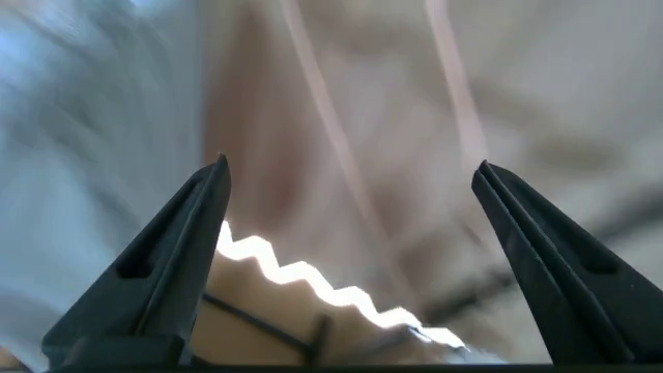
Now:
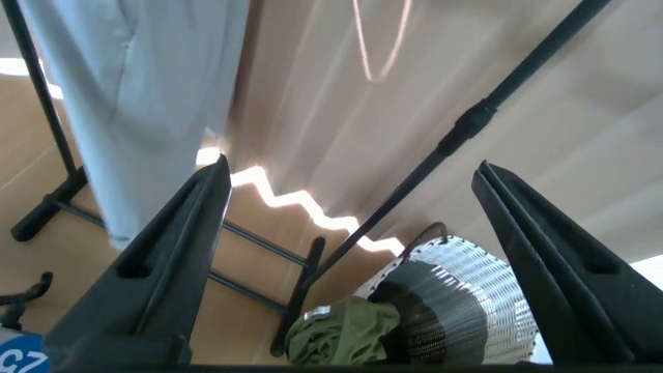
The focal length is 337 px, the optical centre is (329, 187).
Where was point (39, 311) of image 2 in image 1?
out of view
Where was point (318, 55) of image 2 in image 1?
[323, 161]
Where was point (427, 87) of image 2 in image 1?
[440, 196]
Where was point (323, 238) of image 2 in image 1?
[330, 317]
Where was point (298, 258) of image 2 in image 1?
[303, 345]
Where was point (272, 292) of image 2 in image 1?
out of view
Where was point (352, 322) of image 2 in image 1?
out of view
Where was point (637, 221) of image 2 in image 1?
out of view
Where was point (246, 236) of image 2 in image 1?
[248, 322]
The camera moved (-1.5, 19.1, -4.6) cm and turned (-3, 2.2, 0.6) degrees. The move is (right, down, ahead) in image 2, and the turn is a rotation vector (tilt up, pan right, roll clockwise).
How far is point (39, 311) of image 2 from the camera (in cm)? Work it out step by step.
Same point in image 1: out of view, so can't triangulate
Depth: about 77.5 cm
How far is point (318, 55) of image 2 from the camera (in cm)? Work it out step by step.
Same point in image 1: (323, 161)
Lens distortion: small
Corrected for the turn = (323, 161) rotated by (3, -2.2, -0.6) degrees = (310, 143)
Disparity in y = 143 - 55 = 88 px
Pixels from centre = 143 - 187 = -44 px
Depth = (focal length * move down - pixels from centre * move ahead) / disparity = (337 * 19.1 - (-44) * (-4.6)) / 88 = (6436.7 - 202.4) / 88 = 6234.3 / 88 = 70.8 cm
